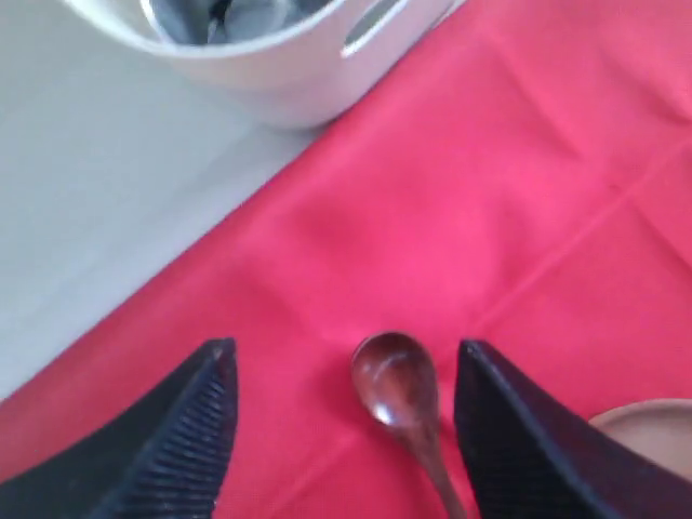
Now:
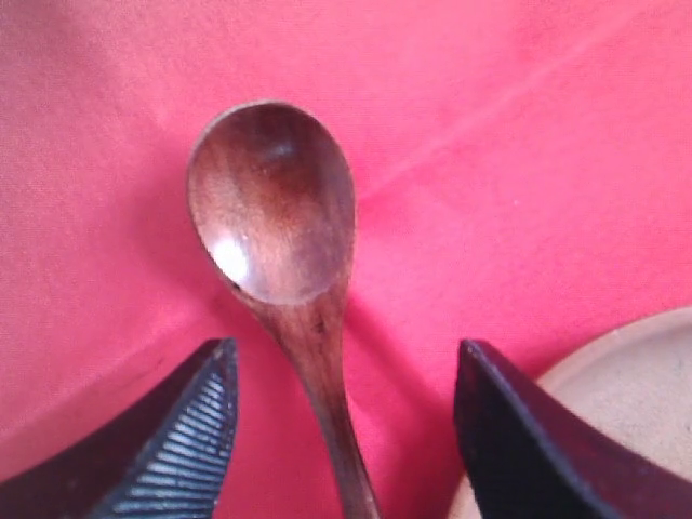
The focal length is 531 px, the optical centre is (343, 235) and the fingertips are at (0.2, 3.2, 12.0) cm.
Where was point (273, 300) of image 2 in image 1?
[400, 426]
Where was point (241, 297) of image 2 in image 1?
[384, 427]
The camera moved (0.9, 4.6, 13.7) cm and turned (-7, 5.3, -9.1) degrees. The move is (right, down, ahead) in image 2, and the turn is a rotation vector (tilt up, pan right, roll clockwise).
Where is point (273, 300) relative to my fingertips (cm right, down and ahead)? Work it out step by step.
Same point in image 1: (400, 426)
Lens distortion: small
Without the rotation = (400, 426) rotated by (7, -5.3, 9.1) degrees = (325, 358)
Shift in y = 358 − 300 = 58 px
Pixels from centre = 358 − 235 = 123 px
Depth = (focal length × move down − pixels from centre × move ahead) ÷ shift = (531 × 4.6 − 123 × 13.7) ÷ 58 = (2442.6 − 1685.1) ÷ 58 = 757.5 ÷ 58 = 13.1 cm
Right of the camera = (x − centre x) × depth ÷ focal length = (273 − 343) × 13.1 ÷ 531 = -1.7 cm
Down from the camera = (y − centre y) × depth ÷ focal length = (300 − 235) × 13.1 ÷ 531 = 1.6 cm
Offset = (right, down, depth) − fingertips = (-1.7, 1.6, 13.1) − (0.2, 3.2, 12.0) = (-1.9, -1.6, 1.1) cm
If I closed now, would that point be between the fingertips? maybe
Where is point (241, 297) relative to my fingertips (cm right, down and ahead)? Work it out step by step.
Same point in image 1: (384, 427)
Lens distortion: small
Without the rotation = (384, 427) rotated by (7, -5.3, 9.1) degrees = (310, 357)
Shift in x = 310 − 241 = 69 px
Pixels from centre = 310 − 343 = -33 px
Depth = (focal length × move right − pixels from centre × move ahead) ÷ shift = (531 × 0.9 − (-33) × 13.7) ÷ 69 = (477.9 − (-452.1)) ÷ 69 = 930 ÷ 69 = 13.5 cm
Right of the camera = (x − centre x) × depth ÷ focal length = (241 − 343) × 13.5 ÷ 531 = -2.6 cm
Down from the camera = (y − centre y) × depth ÷ focal length = (297 − 235) × 13.5 ÷ 531 = 1.6 cm
Offset = (right, down, depth) − fingertips = (-2.6, 1.6, 13.5) − (0.2, 3.2, 12.0) = (-2.8, -1.6, 1.5) cm
If I closed now, would that point be between the fingertips? no
